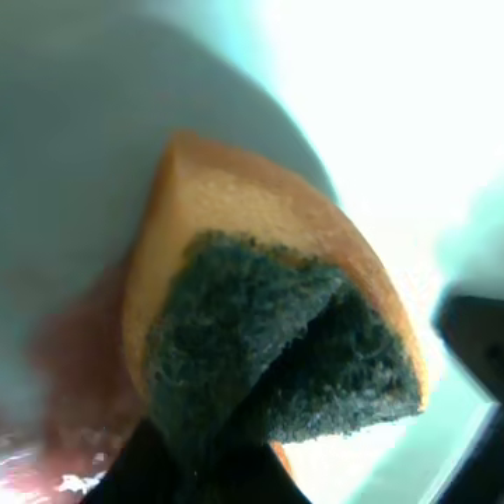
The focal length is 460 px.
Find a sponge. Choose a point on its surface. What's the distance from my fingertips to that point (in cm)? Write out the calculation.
Where the fingertips would meet: at (192, 414), depth ≈ 9.5 cm
Sponge: at (275, 357), depth ≈ 7.5 cm
Forward = object depth − fingertip depth = 7.5 − 9.5 = -2.0 cm
Right of the fingertips ≈ 1.4 cm
Down from the fingertips ≈ -1.6 cm
Distance = √(forward² + right² + down²) = √((-2.0)² + 1.4² + (-1.6)²) = 2.9 cm
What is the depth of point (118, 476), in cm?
6.0
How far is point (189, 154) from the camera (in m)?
0.08
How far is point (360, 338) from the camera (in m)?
0.08
